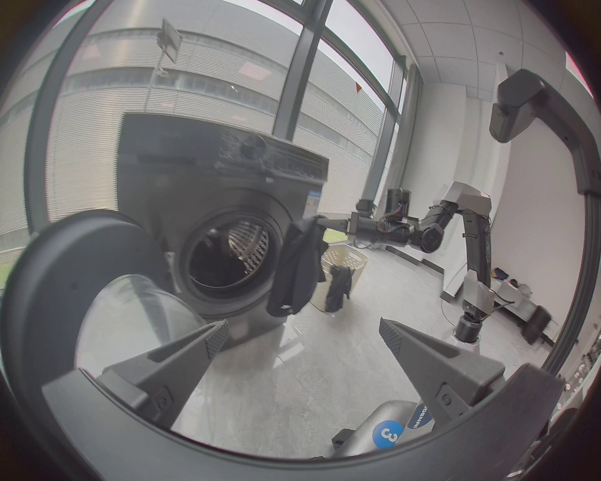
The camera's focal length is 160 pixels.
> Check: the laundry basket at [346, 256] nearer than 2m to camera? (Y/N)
Y
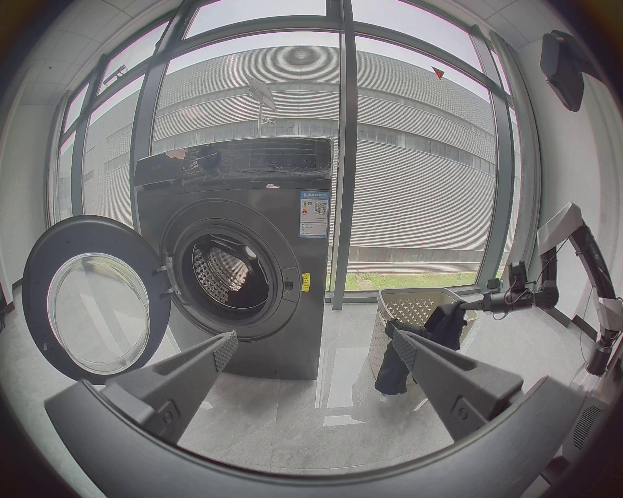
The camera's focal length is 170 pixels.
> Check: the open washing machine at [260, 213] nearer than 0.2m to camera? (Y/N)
N
